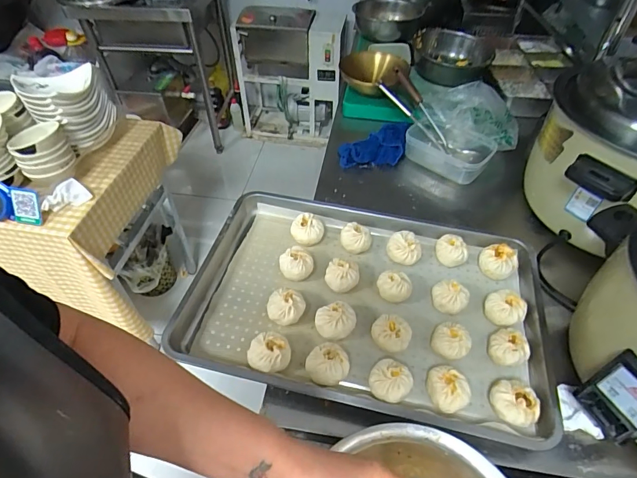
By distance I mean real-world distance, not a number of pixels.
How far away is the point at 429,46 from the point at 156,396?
1.279m

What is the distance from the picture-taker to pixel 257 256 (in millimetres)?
777

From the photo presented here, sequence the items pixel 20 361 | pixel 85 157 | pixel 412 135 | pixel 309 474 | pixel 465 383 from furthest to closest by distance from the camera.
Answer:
pixel 85 157 → pixel 412 135 → pixel 465 383 → pixel 309 474 → pixel 20 361

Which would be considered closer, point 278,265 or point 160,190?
point 278,265

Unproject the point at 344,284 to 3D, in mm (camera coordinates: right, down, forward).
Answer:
(47, 80, 696)

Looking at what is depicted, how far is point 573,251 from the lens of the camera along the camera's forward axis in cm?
77.1

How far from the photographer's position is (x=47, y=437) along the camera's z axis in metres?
0.212

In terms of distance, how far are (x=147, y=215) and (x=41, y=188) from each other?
1.095 feet

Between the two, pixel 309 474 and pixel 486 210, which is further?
pixel 486 210

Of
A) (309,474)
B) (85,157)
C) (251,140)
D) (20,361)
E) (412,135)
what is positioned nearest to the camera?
(20,361)

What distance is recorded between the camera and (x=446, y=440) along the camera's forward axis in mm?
476

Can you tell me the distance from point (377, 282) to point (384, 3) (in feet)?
3.993

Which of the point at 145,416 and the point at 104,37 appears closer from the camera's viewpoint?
the point at 145,416

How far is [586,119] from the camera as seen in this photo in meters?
0.695

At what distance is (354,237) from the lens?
29.88 inches

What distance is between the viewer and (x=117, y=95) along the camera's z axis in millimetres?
2158

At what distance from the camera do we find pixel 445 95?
100.1cm

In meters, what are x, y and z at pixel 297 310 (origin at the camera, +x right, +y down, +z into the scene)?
(-0.035, 0.118, 0.656)

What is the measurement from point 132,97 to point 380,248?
193.2 centimetres

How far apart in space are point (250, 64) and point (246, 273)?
176.7 cm

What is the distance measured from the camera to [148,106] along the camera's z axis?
2.175 m

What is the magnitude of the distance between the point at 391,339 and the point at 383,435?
0.543 ft

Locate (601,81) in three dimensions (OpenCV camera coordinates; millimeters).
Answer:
(543, -302, 757)
